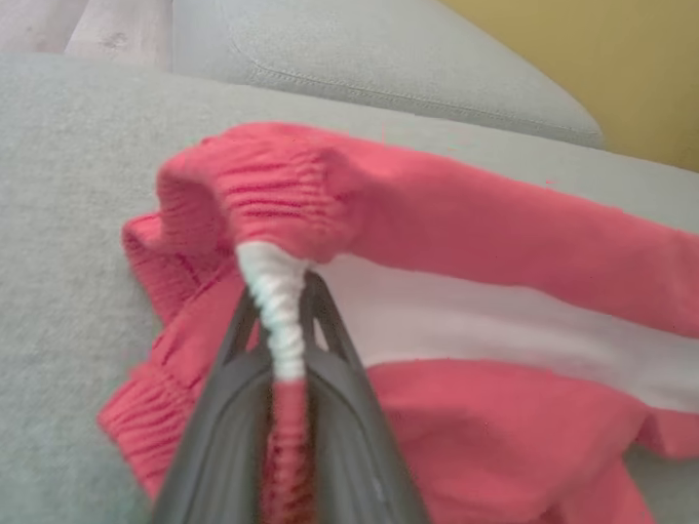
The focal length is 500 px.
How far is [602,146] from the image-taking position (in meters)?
0.750

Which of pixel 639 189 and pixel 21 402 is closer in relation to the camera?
pixel 21 402

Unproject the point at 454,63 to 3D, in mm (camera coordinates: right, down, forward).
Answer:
(135, -260, 667)

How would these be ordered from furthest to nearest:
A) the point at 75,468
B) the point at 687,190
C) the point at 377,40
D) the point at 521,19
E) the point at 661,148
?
the point at 521,19, the point at 661,148, the point at 377,40, the point at 687,190, the point at 75,468

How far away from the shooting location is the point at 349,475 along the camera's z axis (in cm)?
6.6

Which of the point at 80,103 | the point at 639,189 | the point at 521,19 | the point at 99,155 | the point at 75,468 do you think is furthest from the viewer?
the point at 521,19

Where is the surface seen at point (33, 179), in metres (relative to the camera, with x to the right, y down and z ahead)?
(-0.128, -0.033, 0.188)

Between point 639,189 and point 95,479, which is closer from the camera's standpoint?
point 95,479

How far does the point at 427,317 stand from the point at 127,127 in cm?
18.8

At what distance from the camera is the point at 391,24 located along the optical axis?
27.41 inches

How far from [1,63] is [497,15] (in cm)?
99.2

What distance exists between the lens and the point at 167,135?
0.248 metres

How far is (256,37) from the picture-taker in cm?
57.2

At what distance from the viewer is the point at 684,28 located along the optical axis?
699mm

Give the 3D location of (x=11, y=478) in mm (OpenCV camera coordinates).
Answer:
(-81, 53, 112)

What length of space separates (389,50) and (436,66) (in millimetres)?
65

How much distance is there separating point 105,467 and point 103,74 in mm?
257

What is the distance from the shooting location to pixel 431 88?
61.3cm

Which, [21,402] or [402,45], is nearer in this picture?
[21,402]

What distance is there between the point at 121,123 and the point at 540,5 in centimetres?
91.2

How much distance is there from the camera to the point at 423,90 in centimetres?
60.6

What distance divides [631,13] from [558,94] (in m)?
0.158

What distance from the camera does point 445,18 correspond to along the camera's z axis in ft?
2.937
